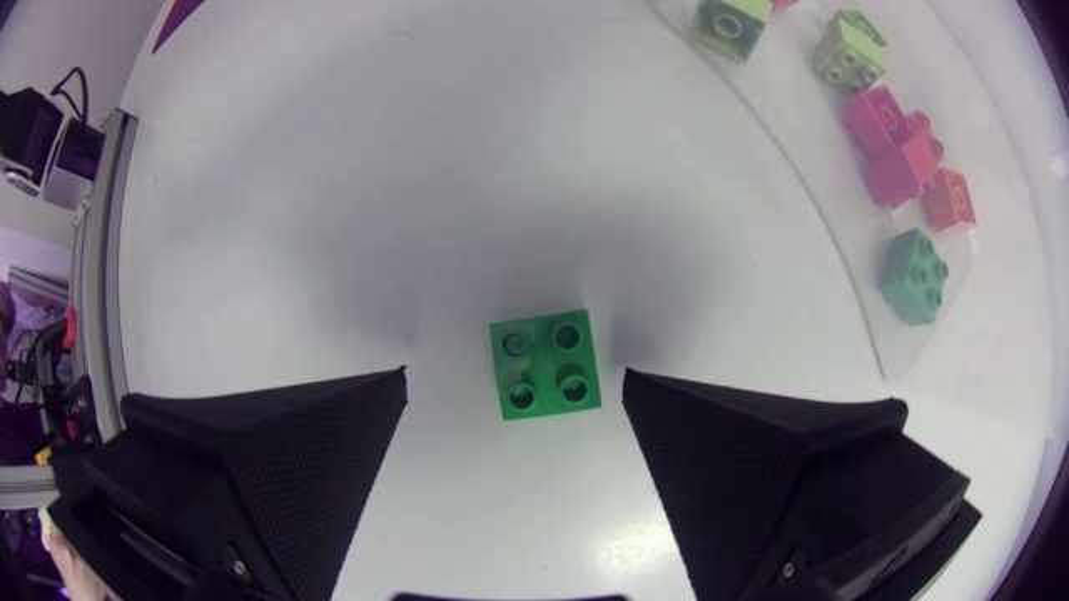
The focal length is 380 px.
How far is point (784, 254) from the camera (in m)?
0.13
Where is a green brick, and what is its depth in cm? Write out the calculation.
Pixel: (545, 366)
Endpoints: (495, 372), (594, 358)
Size in pixels = sqrt((594 - 495)^2 + (372 - 358)^2) = 100 px
Real size ≈ 3.1 cm
Distance = focal length * real size / size in pixels = 380 * 3.1 / 100 = 11.8 cm
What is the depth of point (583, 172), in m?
0.14
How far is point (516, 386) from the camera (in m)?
0.11
